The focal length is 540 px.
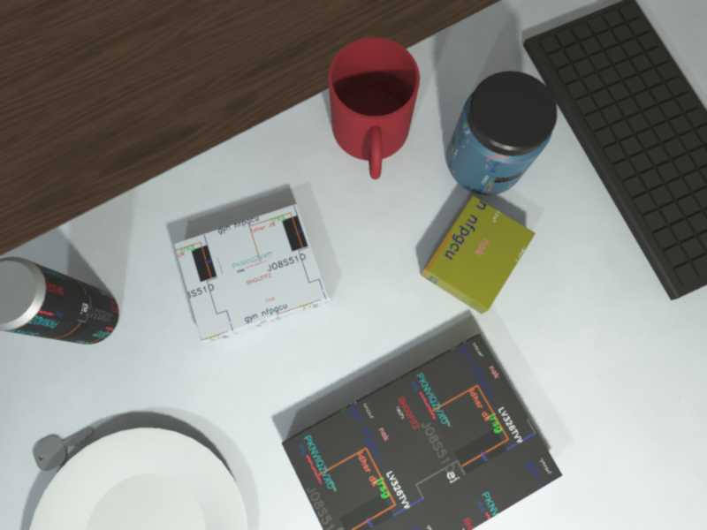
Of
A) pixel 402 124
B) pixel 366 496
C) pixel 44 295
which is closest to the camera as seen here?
pixel 44 295

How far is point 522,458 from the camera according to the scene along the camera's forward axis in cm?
45.2

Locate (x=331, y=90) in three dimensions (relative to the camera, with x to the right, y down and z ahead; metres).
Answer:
(-0.019, -0.152, 0.468)

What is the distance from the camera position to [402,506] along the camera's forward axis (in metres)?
0.44

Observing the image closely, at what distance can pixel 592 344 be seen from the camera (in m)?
0.51

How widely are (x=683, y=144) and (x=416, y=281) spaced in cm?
29.9

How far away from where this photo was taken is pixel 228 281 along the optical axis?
0.49 metres

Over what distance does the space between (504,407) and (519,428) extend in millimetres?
21

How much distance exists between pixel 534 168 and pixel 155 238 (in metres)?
0.38

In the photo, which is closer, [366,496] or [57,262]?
[366,496]

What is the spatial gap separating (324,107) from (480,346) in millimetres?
288

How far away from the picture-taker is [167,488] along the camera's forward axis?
47.1 centimetres

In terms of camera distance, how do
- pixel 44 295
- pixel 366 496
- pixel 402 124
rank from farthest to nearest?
1. pixel 402 124
2. pixel 366 496
3. pixel 44 295

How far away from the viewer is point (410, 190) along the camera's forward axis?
1.767ft

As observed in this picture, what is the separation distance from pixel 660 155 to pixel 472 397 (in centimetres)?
30.6

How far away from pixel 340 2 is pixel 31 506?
4.502 ft

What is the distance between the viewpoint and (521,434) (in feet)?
1.50

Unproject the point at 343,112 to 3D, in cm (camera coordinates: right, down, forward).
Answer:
(-0.9, -13.3, 47.1)

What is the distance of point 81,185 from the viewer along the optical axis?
1.34 metres

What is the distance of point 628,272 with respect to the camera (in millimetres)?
520

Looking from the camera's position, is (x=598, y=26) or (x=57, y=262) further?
(x=598, y=26)

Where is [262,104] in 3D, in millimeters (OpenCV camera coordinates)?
(-236, -413, 1387)

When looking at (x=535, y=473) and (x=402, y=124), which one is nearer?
(x=535, y=473)
